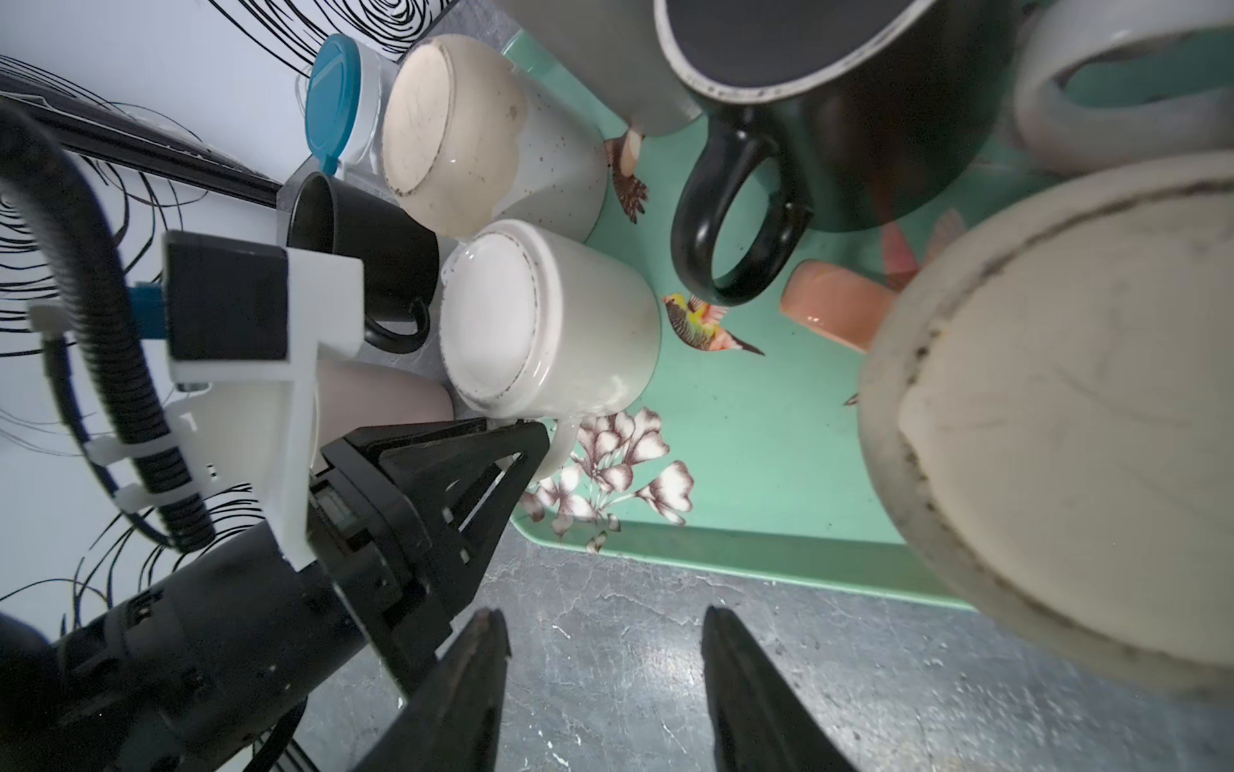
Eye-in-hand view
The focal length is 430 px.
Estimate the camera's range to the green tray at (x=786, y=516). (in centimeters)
Approximately 18.6 cm
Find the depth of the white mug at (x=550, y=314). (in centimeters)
Approximately 17.2 cm
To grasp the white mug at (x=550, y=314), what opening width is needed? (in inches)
Approximately 4.2 in
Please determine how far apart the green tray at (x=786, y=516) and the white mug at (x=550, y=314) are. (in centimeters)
Approximately 12.8 cm
